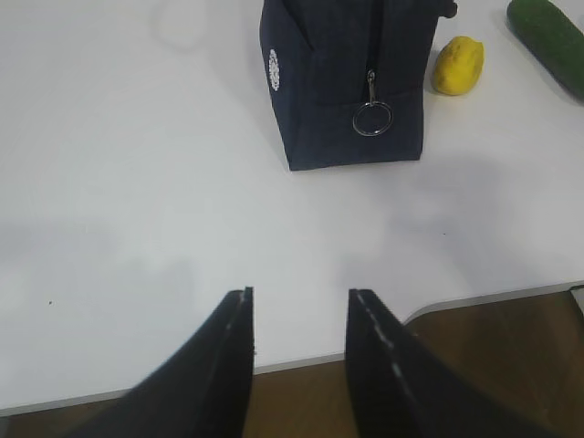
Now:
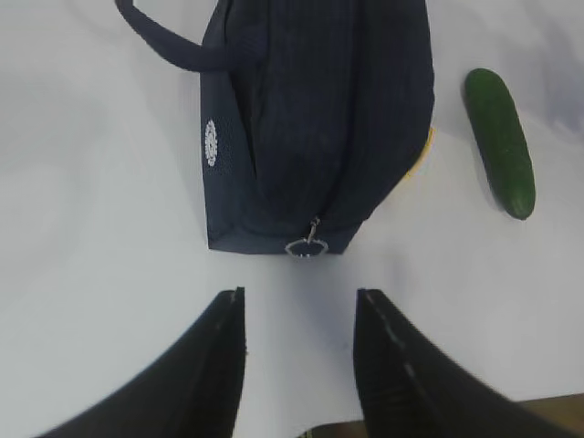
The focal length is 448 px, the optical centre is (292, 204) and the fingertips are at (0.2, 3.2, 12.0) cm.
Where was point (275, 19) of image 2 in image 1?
out of view
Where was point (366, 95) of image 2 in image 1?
out of view
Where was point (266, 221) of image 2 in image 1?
[328, 89]
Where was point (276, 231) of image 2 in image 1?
[339, 100]
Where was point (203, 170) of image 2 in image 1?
[272, 100]
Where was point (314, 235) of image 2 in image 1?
[375, 97]
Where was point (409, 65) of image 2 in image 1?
out of view
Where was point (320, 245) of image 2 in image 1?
[385, 110]
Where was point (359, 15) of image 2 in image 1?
out of view
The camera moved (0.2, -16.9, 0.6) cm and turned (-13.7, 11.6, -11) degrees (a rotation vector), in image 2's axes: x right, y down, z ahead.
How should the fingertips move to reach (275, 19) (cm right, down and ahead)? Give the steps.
Same point in image 1: out of view, so can't triangulate
Depth ~ 21.4 cm
Right of the camera = (x - centre x) * depth / focal length = (275 - 292) * 21.4 / 448 = -0.8 cm
Down from the camera = (y - centre y) * depth / focal length = (19 - 204) * 21.4 / 448 = -8.8 cm
Offset = (right, down, depth) - fingertips = (-0.8, -8.8, 21.4) - (0.2, 3.2, 12.0) = (-1.0, -12.0, 9.4) cm
Between the fingers? no
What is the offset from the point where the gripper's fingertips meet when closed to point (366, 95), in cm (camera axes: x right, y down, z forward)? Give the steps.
Same point in image 1: out of view, so can't triangulate
Depth ~ 21.8 cm
Right of the camera = (x - centre x) * depth / focal length = (366 - 292) * 21.8 / 448 = 3.6 cm
Down from the camera = (y - centre y) * depth / focal length = (95 - 204) * 21.8 / 448 = -5.3 cm
Offset = (right, down, depth) - fingertips = (3.6, -5.3, 21.8) - (0.2, 3.2, 12.0) = (3.4, -8.5, 9.8) cm
Between the fingers? no
